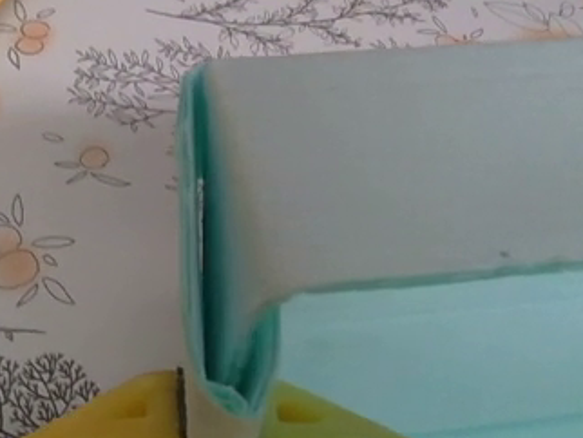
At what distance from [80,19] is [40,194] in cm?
7.6

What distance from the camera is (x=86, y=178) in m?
0.200

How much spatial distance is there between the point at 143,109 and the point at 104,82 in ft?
0.056

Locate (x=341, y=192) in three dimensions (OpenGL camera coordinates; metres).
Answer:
(0.004, 0.002, -0.064)

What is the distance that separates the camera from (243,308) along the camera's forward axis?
0.061 metres

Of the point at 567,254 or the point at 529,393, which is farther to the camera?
the point at 529,393

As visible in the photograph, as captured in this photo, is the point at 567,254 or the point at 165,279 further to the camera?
the point at 165,279

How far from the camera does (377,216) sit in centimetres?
6.3

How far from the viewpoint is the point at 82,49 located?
22.7 centimetres

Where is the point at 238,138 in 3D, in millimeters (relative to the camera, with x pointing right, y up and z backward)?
(-5, 8, -70)

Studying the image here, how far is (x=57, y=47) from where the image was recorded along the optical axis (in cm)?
22.5

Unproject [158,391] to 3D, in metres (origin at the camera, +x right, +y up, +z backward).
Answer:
(-0.016, -0.021, -0.086)

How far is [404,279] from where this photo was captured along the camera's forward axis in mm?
59

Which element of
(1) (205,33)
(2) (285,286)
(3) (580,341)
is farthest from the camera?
(1) (205,33)

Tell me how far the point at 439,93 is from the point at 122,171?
144 millimetres

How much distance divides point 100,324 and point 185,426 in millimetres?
110

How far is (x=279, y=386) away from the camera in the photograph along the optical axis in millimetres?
89

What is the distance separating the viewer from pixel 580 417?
16.5 centimetres

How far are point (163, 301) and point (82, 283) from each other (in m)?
0.022

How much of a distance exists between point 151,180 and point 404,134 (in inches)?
5.66

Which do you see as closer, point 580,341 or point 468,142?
point 468,142

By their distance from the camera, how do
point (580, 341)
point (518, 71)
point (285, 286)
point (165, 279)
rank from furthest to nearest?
point (165, 279), point (580, 341), point (518, 71), point (285, 286)

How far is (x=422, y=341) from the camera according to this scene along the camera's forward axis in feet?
0.419
